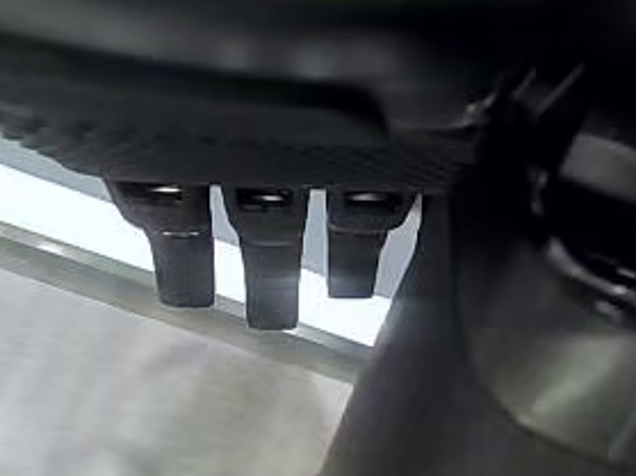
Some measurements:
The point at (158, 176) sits 85mm from the camera.
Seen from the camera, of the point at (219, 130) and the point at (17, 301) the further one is the point at (17, 301).
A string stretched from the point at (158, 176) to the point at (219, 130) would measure 20mm.
